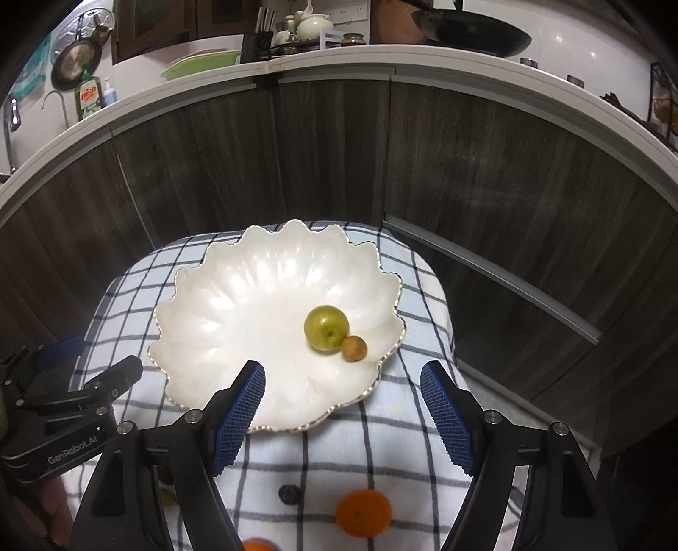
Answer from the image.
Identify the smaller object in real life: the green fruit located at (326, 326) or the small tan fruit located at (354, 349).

The small tan fruit.

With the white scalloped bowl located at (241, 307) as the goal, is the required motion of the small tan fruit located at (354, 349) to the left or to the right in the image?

Left.

